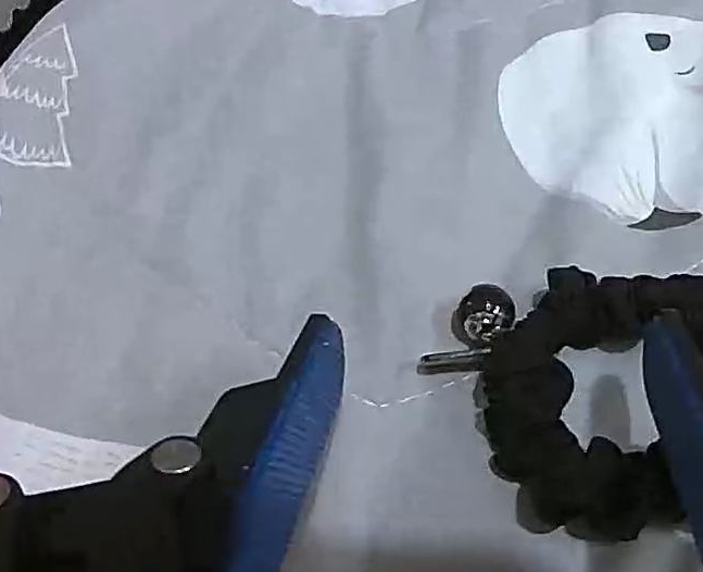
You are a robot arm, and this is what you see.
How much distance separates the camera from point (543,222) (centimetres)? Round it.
17 centimetres

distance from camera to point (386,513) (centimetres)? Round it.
13 centimetres

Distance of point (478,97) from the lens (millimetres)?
198 millimetres

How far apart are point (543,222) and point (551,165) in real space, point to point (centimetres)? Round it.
2 centimetres

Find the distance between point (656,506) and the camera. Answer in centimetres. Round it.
12 centimetres

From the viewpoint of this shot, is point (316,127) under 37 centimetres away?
yes

